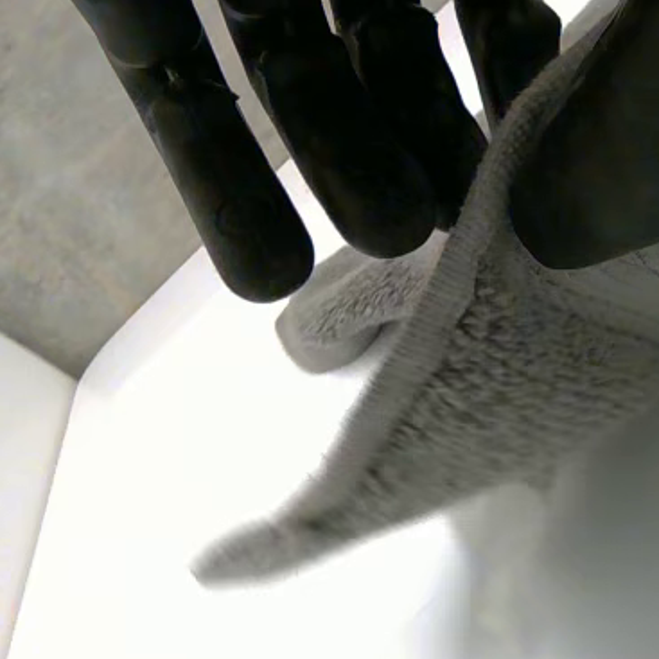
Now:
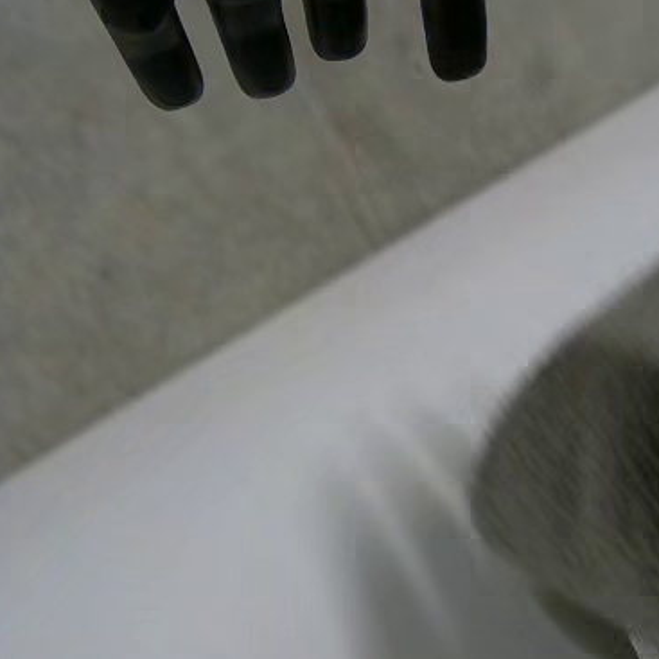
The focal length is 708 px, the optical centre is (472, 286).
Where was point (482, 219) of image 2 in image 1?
out of view
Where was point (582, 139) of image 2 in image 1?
out of view
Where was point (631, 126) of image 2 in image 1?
out of view
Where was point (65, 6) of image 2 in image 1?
out of view
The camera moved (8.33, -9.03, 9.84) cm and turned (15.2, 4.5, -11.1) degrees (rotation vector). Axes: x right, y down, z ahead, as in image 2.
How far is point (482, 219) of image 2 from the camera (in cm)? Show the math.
In image 1: out of view, so can't triangulate
Depth by eye ≈ 59.1 cm
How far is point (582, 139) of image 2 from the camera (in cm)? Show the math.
In image 1: out of view, so can't triangulate
Depth by eye ≈ 66.7 cm
